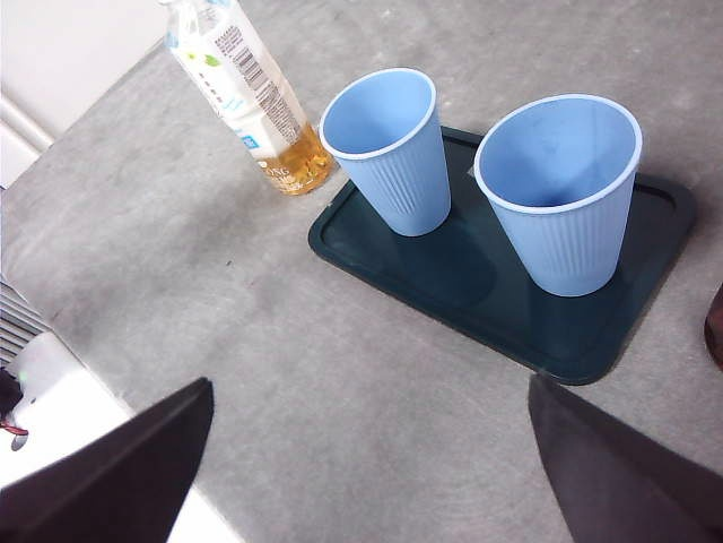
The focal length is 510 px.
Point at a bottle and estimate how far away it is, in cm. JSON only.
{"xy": [211, 39], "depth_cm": 35.1}
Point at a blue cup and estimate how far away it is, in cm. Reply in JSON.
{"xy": [380, 130], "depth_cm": 38.6}
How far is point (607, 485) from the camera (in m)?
0.088
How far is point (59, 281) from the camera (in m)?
0.565
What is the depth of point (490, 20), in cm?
51.9
